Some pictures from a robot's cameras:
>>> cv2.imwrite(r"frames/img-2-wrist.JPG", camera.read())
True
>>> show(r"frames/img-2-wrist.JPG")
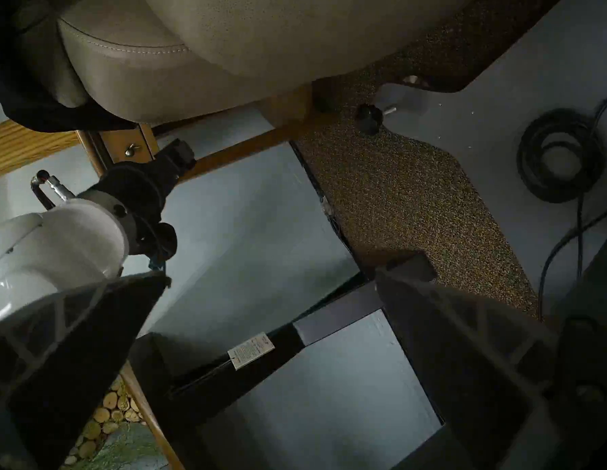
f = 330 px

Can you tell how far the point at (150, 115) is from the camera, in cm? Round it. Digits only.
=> 36
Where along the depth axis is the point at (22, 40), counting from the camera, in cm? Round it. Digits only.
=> 25
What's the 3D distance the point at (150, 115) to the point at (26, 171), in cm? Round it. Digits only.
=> 97
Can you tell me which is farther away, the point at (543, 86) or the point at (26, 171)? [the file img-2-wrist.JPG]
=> point at (26, 171)
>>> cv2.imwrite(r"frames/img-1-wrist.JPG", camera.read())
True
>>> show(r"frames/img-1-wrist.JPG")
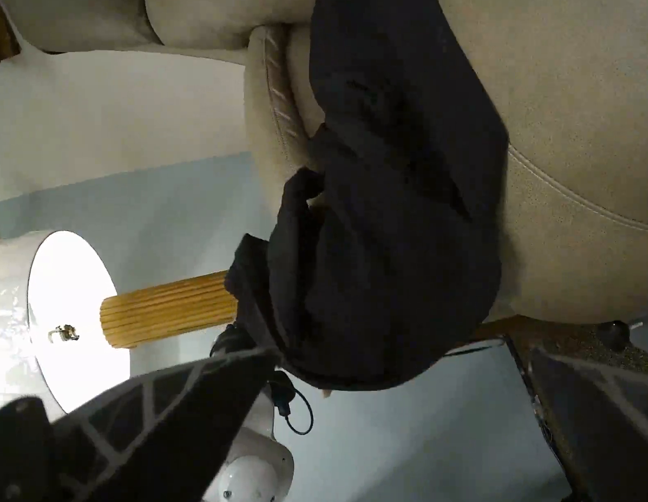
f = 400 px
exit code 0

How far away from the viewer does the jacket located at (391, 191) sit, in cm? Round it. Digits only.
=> 29
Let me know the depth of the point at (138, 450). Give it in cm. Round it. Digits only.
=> 7
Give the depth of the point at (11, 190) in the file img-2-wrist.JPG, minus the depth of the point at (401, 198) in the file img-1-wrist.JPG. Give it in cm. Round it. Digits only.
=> 65
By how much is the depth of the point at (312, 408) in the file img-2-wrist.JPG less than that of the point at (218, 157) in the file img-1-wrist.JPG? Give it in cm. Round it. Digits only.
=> 60
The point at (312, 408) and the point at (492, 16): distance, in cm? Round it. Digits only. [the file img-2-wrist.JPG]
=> 113
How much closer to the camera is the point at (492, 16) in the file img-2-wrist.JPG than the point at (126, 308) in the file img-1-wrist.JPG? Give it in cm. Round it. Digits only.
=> 45
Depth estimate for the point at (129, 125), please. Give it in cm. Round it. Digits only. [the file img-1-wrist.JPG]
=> 149
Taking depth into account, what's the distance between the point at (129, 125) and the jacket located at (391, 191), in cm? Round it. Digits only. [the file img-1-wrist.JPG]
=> 148
